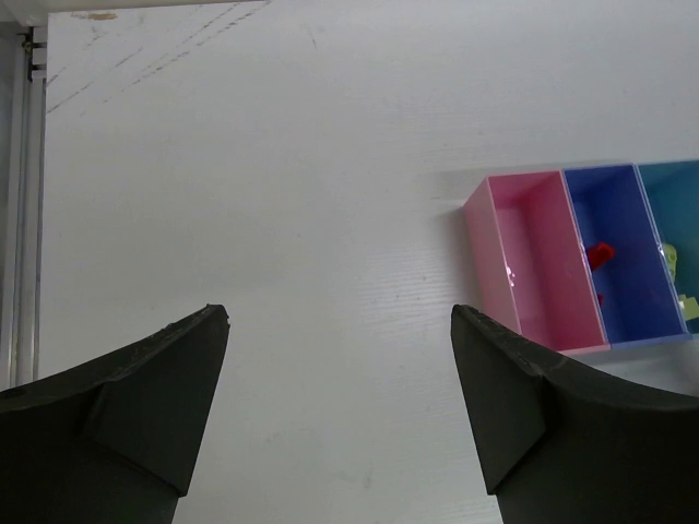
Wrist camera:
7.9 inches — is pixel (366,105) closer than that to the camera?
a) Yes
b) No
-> b
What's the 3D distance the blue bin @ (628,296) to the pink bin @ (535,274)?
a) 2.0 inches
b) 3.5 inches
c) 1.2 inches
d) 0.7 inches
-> b
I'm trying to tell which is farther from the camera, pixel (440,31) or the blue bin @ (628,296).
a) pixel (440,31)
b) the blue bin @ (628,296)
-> a
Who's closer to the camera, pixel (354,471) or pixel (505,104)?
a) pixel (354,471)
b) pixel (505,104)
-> a
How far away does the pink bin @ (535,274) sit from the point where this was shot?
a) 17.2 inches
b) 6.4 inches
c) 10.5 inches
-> a
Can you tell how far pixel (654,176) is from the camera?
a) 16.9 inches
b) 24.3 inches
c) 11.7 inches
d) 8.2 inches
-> a
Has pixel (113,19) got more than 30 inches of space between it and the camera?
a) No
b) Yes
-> a
